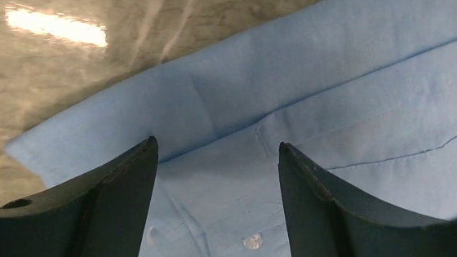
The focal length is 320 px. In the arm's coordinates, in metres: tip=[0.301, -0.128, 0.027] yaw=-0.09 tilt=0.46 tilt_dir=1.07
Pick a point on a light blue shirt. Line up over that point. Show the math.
Light blue shirt: pixel (373, 78)
Where the gripper would land: (213, 134)
Offset right in the image: about 0.080 m
Offset up in the image: about 0.026 m
Image right, in the arm's axes = (cos(yaw), sin(yaw)) = (cos(-0.09), sin(-0.09)) = (0.996, -0.090)
Image up, in the arm's axes = (-sin(yaw), cos(yaw)) = (0.090, 0.996)
Move = offset right * image right + offset up * image up = 0.080 * (0.996, -0.090) + 0.026 * (0.090, 0.996) = (0.082, 0.019) m
New position = tip + move = (0.301, -0.128) + (0.082, 0.019) = (0.383, -0.109) m
Distance to move = sqrt(0.082^2 + 0.019^2) = 0.084 m
Lined up before moving (within 0.02 m)? 0.084 >= 0.02, so no
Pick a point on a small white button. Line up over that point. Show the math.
Small white button: pixel (253, 242)
Where the gripper would land: (213, 134)
Offset right in the image: about 0.023 m
Offset up in the image: about -0.080 m
Image right, in the arm's axes = (cos(yaw), sin(yaw)) = (cos(-0.09), sin(-0.09)) = (0.996, -0.090)
Image up, in the arm's axes = (-sin(yaw), cos(yaw)) = (0.090, 0.996)
Move = offset right * image right + offset up * image up = 0.023 * (0.996, -0.090) + (-0.080) * (0.090, 0.996) = (0.016, -0.082) m
New position = tip + move = (0.301, -0.128) + (0.016, -0.082) = (0.317, -0.210) m
Distance to move = sqrt(0.016^2 + (-0.082)^2) = 0.084 m
Lined up before moving (within 0.02 m)? 0.084 >= 0.02, so no
